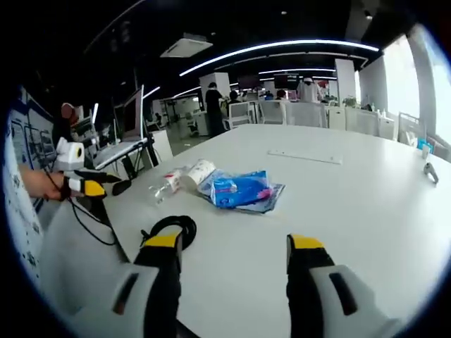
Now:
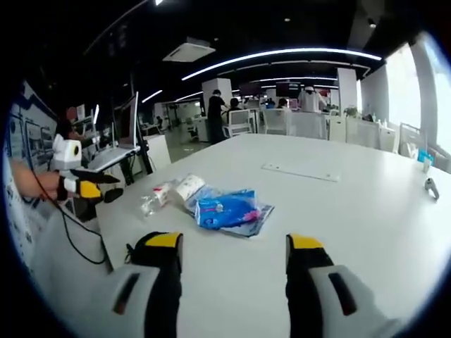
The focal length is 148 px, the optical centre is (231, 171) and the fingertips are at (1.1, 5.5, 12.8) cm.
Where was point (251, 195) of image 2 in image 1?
[263, 175]
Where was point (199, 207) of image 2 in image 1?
[214, 188]
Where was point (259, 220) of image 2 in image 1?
[272, 197]
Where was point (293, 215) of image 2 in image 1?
[301, 196]
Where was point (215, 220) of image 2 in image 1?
[230, 200]
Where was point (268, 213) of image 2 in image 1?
[280, 190]
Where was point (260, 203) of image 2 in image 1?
[271, 182]
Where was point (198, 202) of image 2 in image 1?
[213, 183]
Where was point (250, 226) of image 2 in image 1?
[264, 203]
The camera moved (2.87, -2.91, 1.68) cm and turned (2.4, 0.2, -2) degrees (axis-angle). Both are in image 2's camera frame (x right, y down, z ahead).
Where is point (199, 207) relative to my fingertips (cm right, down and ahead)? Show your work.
In image 1: (214, 188)
Lens distortion: too large to triangulate
Depth by eye ≈ 31.2 cm
Right of the camera ≈ -7.1 cm
Down from the camera ≈ 7.9 cm
Offset = (right, down, depth) - fingertips = (-7.1, 7.9, 31.2) - (1.1, 5.5, 12.8) = (-8.2, 2.4, 18.4) cm
Between the fingers? no
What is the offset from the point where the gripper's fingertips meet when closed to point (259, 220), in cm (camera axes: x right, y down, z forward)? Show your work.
In image 1: (272, 197)
Lens distortion: too large to triangulate
Depth by eye ≈ 29.2 cm
Right of the camera ≈ 5.9 cm
Down from the camera ≈ 10.2 cm
Offset = (right, down, depth) - fingertips = (5.9, 10.2, 29.2) - (1.1, 5.5, 12.8) = (4.8, 4.7, 16.4) cm
Between the fingers? no
